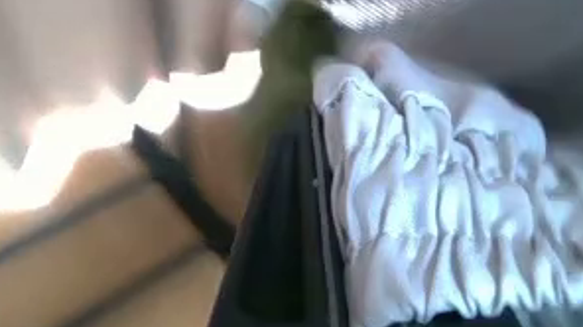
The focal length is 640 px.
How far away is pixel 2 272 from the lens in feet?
3.055

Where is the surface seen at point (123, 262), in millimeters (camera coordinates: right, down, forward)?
(-245, 144, 947)

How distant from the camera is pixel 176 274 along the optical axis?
3.072 feet

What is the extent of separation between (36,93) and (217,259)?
14.58 inches

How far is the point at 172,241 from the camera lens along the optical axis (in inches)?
38.35

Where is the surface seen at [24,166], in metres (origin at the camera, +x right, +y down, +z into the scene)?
(-0.422, 0.004, 1.022)

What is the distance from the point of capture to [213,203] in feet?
3.283

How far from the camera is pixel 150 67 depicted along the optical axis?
42.10 inches

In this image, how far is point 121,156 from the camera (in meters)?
1.071

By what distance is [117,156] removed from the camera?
3.513ft

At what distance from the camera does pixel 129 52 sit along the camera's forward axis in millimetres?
1022

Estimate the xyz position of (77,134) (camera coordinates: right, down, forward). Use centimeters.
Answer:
(-35.3, -4.9, 106.9)

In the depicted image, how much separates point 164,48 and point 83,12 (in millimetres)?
165

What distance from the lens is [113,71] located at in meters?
1.030
